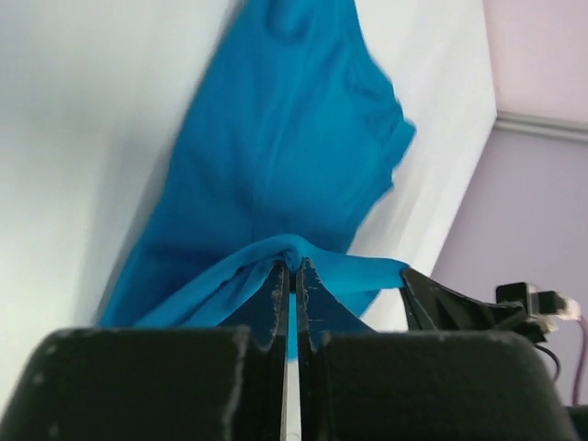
Prompt: Estimate the distance between the camera and the surface at (131, 299). [cm]
Response: About 19.2 cm

Prompt: Report the point-to-point distance between the surface at (93, 157) and the surface at (519, 78). [cm]
Response: About 67.2 cm

Prompt: Given the surface at (519, 78) and the surface at (85, 166), return the one closer to the camera.
Response: The surface at (85, 166)

Prompt: Could you check which is nearer to the camera, the surface at (543, 239) or the surface at (240, 29)?
Response: The surface at (240, 29)

Prompt: quick q: the surface at (183, 34) under 6.8 cm from the cam? Yes or no?
Response: No

Prompt: In this image, is the surface at (93, 157) over 30 cm away from the camera? Yes or no?
Response: No

Prompt: How far is it from the surface at (131, 299) over to the surface at (183, 34)? [cm]
Response: About 13.7 cm

